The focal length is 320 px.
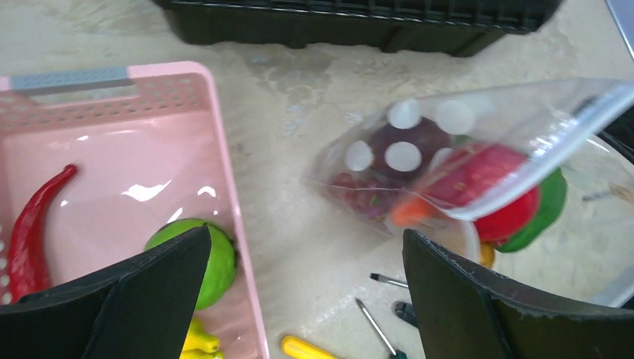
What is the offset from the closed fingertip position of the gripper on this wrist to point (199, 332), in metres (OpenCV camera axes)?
(-0.099, 0.108, 0.131)

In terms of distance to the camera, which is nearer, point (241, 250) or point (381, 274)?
point (241, 250)

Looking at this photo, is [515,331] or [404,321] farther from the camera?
[404,321]

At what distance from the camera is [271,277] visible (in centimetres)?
34.6

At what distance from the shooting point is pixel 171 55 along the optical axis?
1.151 ft

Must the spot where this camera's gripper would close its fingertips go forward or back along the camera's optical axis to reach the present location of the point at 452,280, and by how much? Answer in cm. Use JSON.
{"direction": "back", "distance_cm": 5.6}

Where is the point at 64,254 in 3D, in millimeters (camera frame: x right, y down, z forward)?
(-242, 70, 301)

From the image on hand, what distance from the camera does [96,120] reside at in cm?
31.1

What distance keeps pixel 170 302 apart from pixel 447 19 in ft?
1.083

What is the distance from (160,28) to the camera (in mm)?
352

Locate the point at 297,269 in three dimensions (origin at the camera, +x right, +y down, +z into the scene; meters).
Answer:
(-0.026, 0.097, 0.353)

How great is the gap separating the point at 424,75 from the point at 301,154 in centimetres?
19.9

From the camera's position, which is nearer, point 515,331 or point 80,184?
point 515,331

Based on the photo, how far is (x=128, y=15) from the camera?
0.346 meters

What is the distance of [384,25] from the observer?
34.5 centimetres

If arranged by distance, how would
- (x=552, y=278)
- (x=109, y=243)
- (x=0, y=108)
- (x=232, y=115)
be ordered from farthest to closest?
(x=552, y=278), (x=232, y=115), (x=109, y=243), (x=0, y=108)

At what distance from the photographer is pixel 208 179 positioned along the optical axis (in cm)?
34.1

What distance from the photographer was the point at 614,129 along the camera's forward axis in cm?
18.4

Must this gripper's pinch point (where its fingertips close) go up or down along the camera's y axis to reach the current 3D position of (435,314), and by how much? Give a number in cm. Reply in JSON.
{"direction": "down", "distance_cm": 2.0}

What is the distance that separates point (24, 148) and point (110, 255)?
0.425 ft

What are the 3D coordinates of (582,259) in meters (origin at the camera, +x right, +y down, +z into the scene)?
(0.364, 0.110, 0.444)

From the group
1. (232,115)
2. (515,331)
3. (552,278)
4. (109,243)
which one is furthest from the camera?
(552,278)

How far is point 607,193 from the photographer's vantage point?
1.539 feet

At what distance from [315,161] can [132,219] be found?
198 mm

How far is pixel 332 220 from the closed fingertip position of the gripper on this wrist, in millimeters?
223

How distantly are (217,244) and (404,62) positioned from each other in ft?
1.055

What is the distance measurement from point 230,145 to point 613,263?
1.800ft
